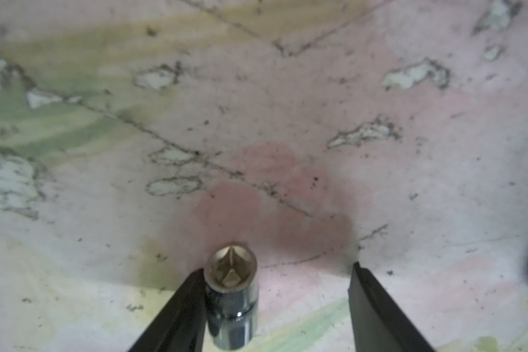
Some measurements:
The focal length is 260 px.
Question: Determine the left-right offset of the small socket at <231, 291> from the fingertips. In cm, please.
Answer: left: 1.5 cm

